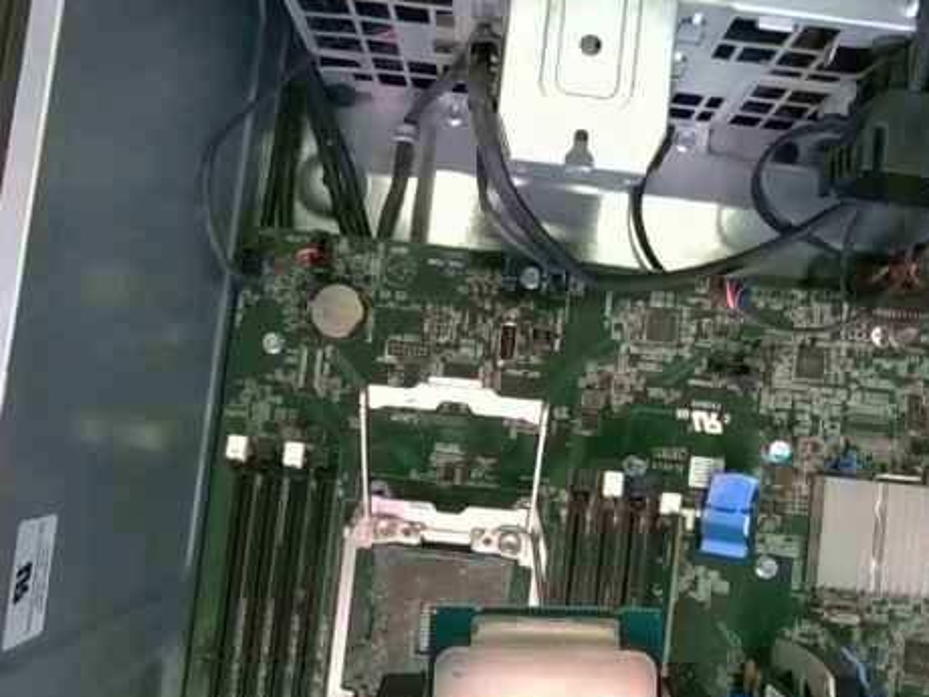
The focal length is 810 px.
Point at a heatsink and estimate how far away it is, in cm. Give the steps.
Location: (875, 528)
Edge pixels: (870, 595), (879, 479)
Apparent span = √((879 - 870)² + (595 - 479)²) = 116 px
Real span ≈ 4.3 cm
Depth = focal length · real span / apparent span = 810 · 4.3 / 116 = 30.0 cm
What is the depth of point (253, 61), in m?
0.301
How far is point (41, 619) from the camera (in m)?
0.196
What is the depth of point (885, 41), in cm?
23.8
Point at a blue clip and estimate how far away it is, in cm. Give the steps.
Location: (732, 493)
Edge pixels: (721, 554), (733, 473)
Apparent span = √((733 - 721)² + (554 - 473)²) = 82 px
Real span ≈ 3.0 cm
Depth = focal length · real span / apparent span = 810 · 3.0 / 82 = 29.6 cm
